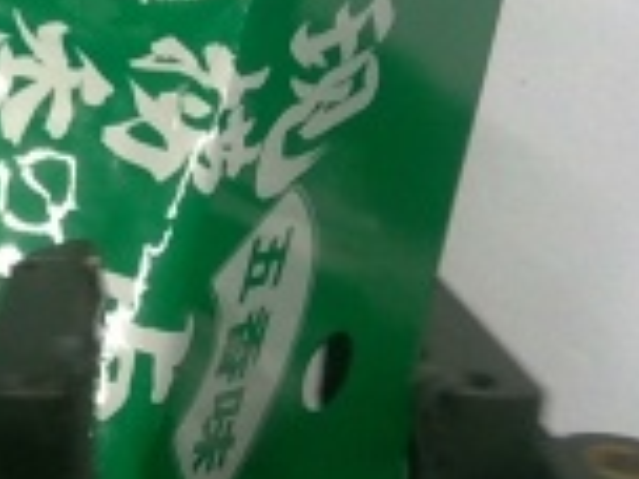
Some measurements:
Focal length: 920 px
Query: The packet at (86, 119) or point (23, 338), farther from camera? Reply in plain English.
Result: The packet at (86, 119) is the more distant one.
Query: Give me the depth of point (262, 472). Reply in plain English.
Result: The depth is 9.4 cm.
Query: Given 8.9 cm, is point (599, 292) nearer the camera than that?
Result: no
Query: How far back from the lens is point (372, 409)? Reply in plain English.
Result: Estimated at 7.8 cm.
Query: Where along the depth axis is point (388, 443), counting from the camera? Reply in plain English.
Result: 7.7 cm, roughly.
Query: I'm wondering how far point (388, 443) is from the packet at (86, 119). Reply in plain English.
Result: My estimate is 7.3 cm.
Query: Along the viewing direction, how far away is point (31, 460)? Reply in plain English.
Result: The camera is 7.3 cm from point (31, 460).
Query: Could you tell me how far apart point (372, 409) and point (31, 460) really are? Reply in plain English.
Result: Somewhere around 2.9 cm.
